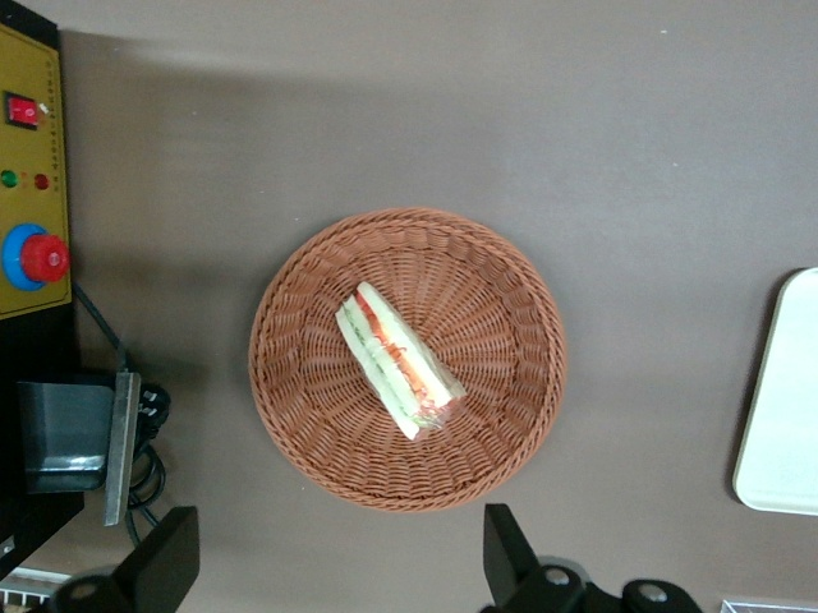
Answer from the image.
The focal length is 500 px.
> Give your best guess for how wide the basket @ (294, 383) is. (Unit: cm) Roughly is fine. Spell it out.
twenty-nine centimetres
